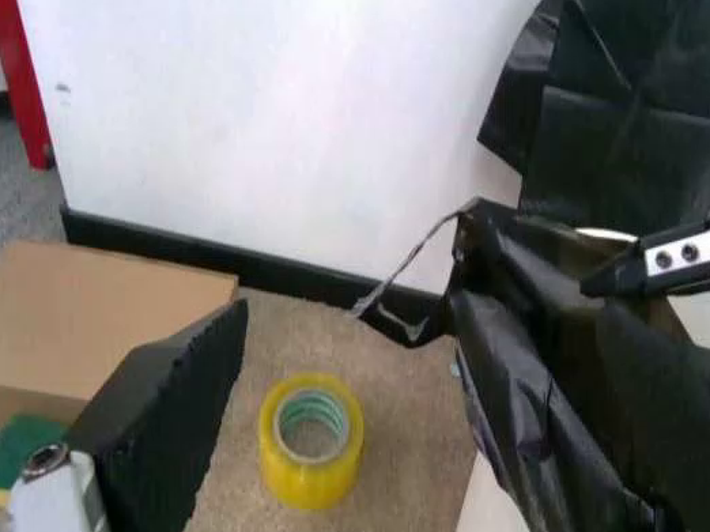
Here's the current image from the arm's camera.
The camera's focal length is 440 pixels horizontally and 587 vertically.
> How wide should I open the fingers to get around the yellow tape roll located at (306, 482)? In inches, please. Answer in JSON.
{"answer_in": 4.5}
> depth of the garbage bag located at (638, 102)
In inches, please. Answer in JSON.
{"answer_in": 17.4}
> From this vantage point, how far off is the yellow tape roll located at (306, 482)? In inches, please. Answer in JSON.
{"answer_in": 18.5}
